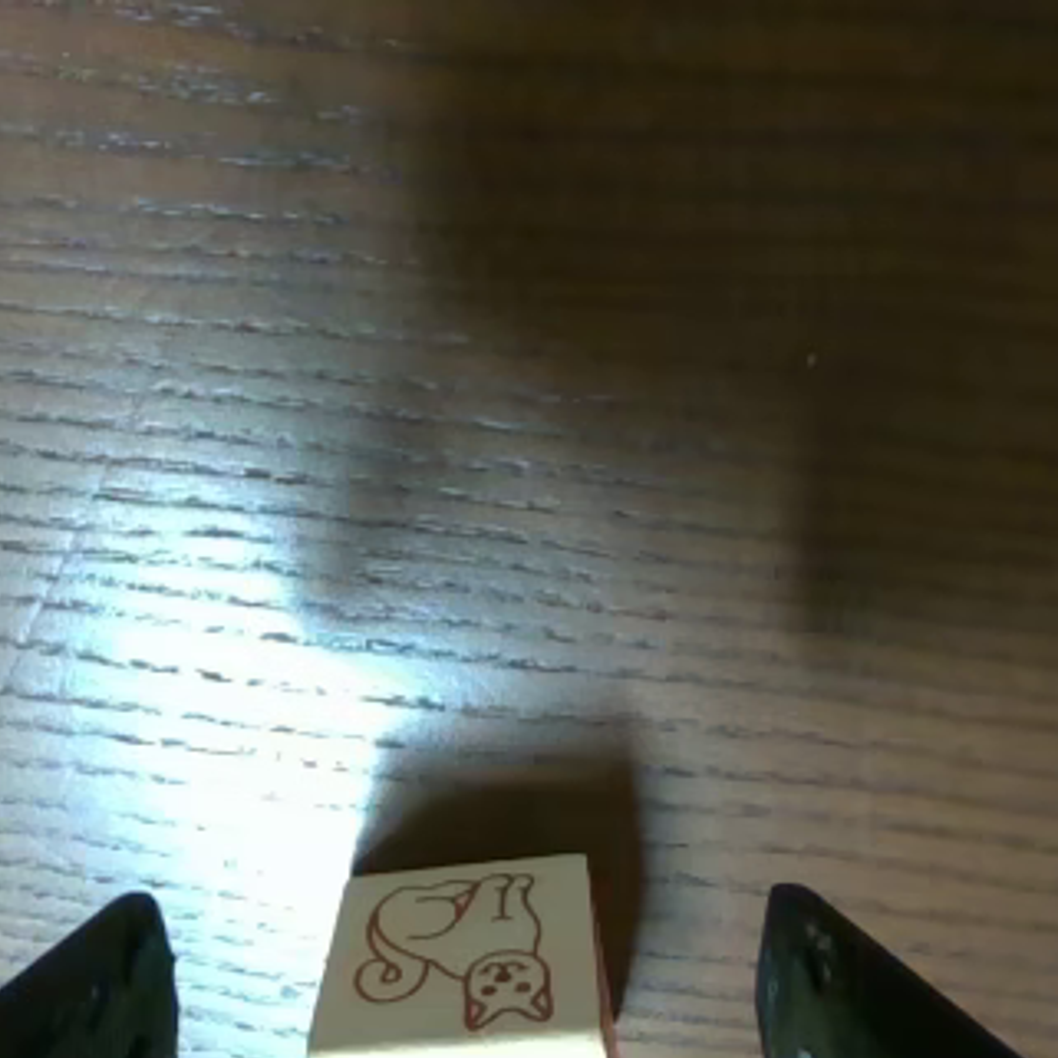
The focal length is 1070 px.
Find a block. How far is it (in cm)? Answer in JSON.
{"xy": [459, 1036], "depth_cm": 10.3}
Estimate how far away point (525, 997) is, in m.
0.107
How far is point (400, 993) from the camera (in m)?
0.110
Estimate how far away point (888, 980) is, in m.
0.076
